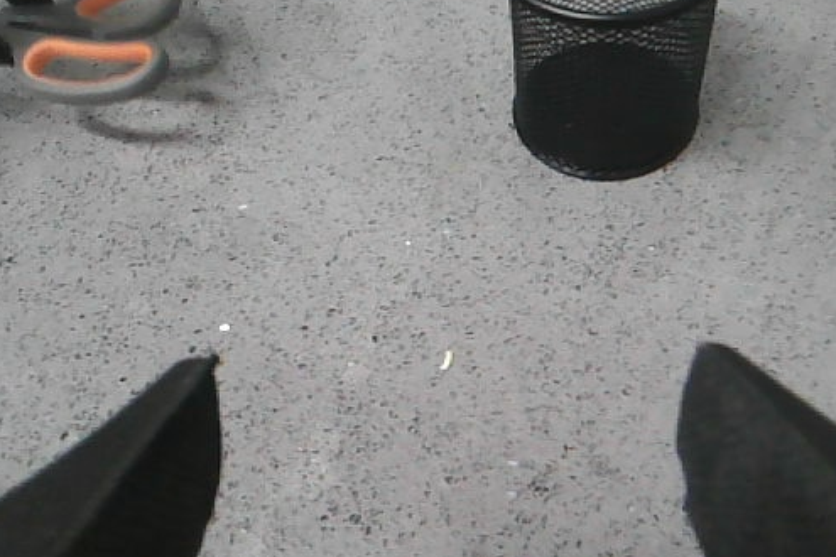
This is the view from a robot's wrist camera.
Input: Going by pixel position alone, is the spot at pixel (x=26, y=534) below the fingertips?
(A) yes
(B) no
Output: (A) yes
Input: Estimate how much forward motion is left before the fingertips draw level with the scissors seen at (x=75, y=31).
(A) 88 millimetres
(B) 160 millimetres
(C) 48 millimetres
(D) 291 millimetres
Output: (D) 291 millimetres
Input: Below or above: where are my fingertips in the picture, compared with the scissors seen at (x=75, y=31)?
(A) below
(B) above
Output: (A) below
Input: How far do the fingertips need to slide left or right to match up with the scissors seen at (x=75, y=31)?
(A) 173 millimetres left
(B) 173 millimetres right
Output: (A) 173 millimetres left
